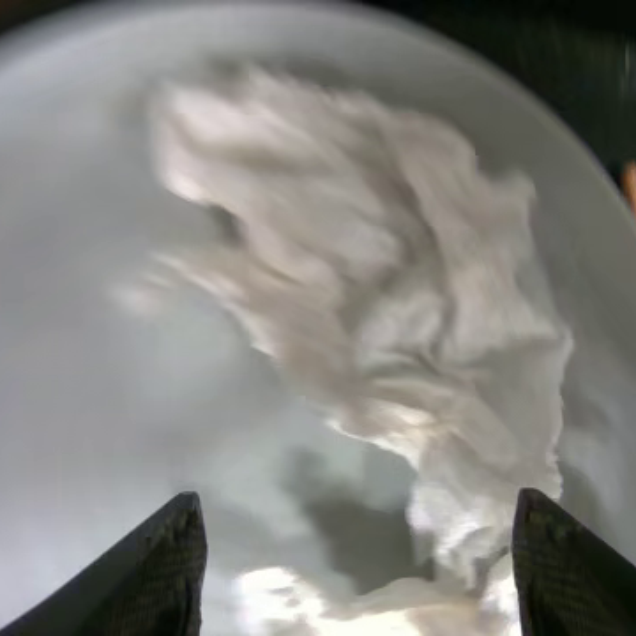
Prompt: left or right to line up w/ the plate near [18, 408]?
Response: Left, as far as I can tell.

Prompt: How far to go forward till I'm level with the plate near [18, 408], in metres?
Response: Around 0.031 m forward.

